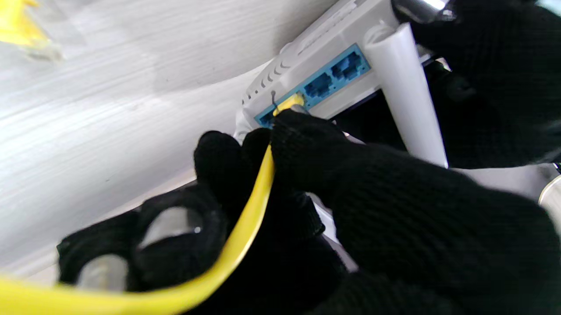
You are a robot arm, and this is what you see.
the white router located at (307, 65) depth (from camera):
10.6 cm.
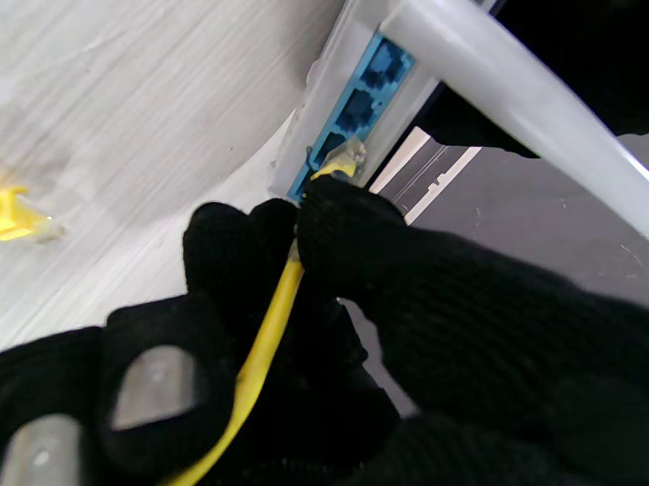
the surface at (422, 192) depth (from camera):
51.6 cm.
